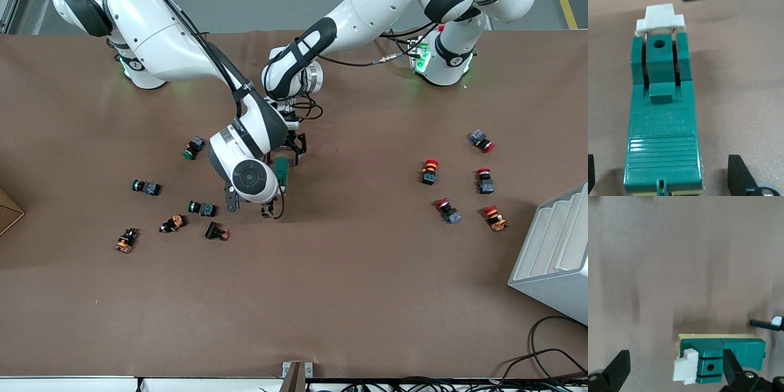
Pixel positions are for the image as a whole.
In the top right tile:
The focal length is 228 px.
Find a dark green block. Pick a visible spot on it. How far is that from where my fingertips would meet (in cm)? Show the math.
Where the fingertips would meet: at (661, 168), depth ≈ 16.4 cm
Dark green block: at (662, 133), depth ≈ 13.4 cm
Forward = object depth - fingertip depth = 13.4 - 16.4 = -3.0 cm
Right of the fingertips ≈ 0.3 cm
Down from the fingertips ≈ -3.2 cm
Straight-line distance = √(forward² + right² + down²) = √((-3.0)² + 0.3² + (-3.2)²) = 4.4 cm
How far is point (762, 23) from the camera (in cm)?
24.0
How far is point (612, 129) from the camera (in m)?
0.173
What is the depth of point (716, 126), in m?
0.168
